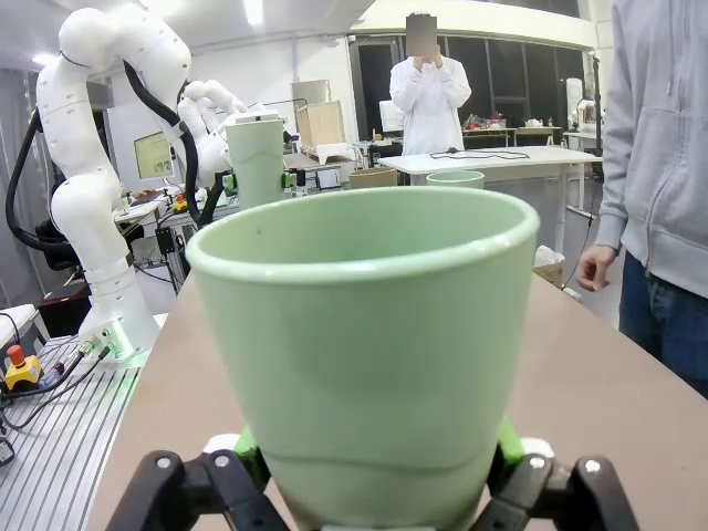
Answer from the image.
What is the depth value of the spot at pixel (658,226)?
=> 0.502 m
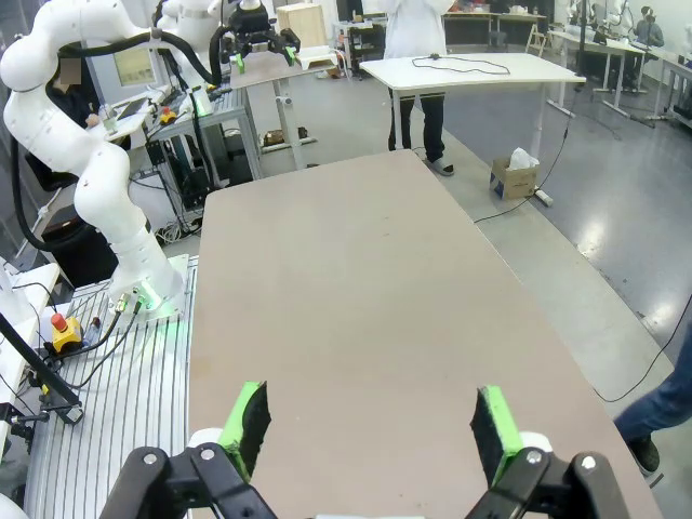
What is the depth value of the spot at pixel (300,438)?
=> 0.500 m
